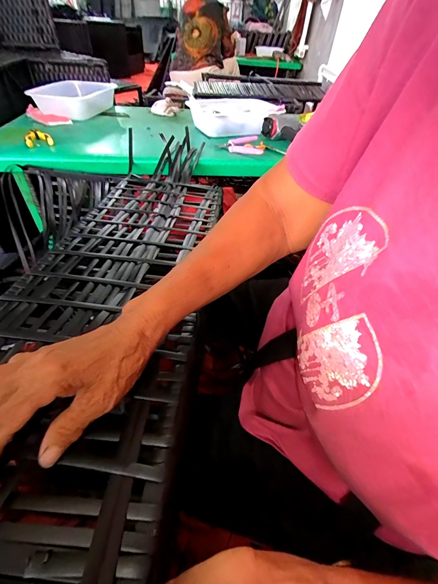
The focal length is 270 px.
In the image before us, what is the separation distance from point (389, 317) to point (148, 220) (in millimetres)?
445

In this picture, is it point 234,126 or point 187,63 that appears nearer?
point 234,126

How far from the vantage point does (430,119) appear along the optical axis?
0.488 feet

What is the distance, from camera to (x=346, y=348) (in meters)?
0.189

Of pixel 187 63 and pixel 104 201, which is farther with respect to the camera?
pixel 187 63

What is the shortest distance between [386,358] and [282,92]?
1.651 meters

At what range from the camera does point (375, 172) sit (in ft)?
0.597

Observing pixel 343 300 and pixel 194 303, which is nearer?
pixel 343 300

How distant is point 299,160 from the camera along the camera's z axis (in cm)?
25.7

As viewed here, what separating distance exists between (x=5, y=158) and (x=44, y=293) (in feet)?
1.747

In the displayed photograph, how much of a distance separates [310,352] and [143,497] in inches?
6.37

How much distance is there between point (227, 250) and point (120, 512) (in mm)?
226

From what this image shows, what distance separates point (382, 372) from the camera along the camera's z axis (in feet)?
0.563

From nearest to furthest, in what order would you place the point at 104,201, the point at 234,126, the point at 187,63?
1. the point at 104,201
2. the point at 234,126
3. the point at 187,63

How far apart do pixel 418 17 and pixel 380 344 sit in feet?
0.624

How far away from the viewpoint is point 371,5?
4.281 feet

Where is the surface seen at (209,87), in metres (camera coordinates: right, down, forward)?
(-0.048, -1.013, 1.358)

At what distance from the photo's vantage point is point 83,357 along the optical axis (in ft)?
0.642

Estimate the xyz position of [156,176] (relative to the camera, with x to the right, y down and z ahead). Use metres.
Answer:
(-0.153, -0.281, 0.670)

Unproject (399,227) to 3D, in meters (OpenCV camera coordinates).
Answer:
(0.099, -0.036, 0.151)

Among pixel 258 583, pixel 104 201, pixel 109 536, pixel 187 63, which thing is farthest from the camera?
pixel 187 63

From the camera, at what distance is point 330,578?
0.514 ft

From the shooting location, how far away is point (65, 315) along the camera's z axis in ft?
1.023
